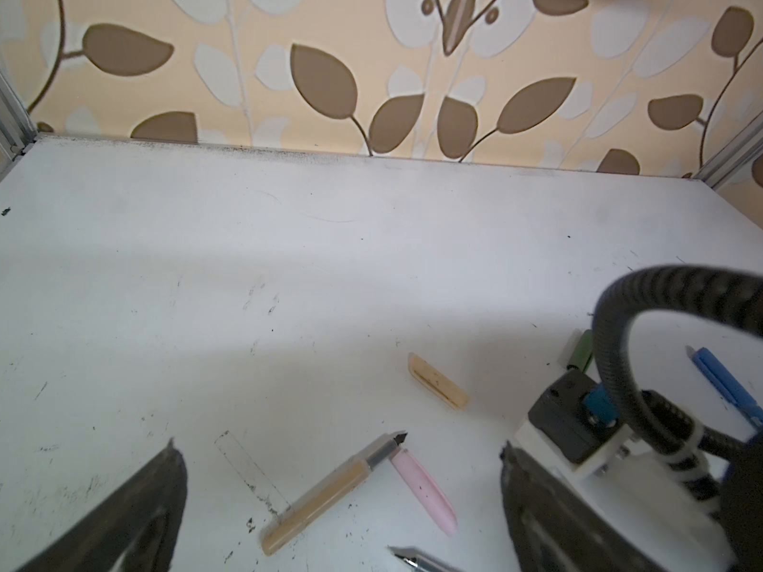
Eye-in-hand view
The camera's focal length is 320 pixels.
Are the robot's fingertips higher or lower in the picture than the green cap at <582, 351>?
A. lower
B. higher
A
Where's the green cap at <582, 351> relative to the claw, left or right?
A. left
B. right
B
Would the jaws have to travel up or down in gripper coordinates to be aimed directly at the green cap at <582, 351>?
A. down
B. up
A
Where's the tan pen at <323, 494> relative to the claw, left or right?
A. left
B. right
A
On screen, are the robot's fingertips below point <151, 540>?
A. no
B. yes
A
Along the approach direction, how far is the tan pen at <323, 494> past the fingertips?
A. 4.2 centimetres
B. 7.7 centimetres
B
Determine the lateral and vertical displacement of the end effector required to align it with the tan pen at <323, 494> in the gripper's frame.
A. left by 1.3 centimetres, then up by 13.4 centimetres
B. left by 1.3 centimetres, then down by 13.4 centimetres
B
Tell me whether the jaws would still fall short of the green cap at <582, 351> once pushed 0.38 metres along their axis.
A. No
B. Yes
A
